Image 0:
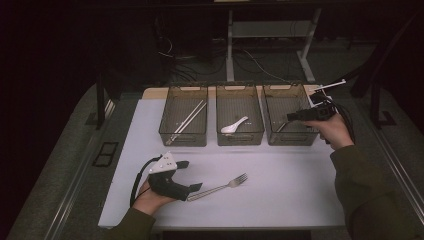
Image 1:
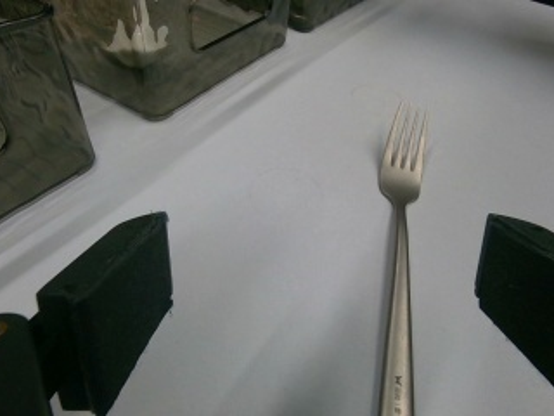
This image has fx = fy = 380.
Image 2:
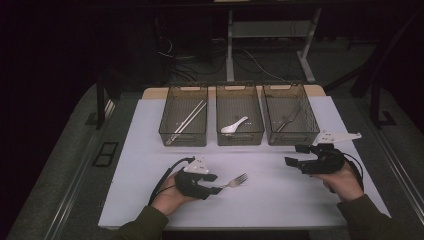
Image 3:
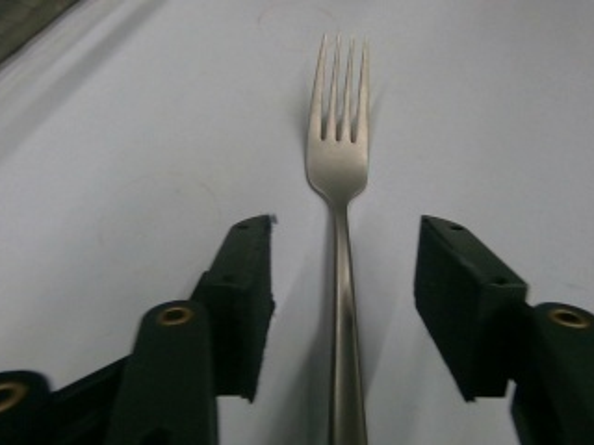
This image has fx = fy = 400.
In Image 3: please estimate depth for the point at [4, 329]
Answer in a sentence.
The z-distance from the camera to the point at [4, 329] is 11.7 centimeters.
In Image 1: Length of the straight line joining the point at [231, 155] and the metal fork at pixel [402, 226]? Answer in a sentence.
The straight-line distance between the point at [231, 155] and the metal fork at pixel [402, 226] is 10.2 centimeters.
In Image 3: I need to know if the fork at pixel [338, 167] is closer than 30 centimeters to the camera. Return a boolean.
True
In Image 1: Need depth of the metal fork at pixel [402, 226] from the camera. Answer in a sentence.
The depth at the metal fork at pixel [402, 226] is 19.0 centimeters.
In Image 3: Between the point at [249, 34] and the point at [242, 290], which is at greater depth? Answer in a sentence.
Of the point at [249, 34] and the point at [242, 290], the one with the larger depth is the point at [249, 34].
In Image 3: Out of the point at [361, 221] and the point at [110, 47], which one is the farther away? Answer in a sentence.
Out of the point at [361, 221] and the point at [110, 47], the one further from the camera is the point at [110, 47].
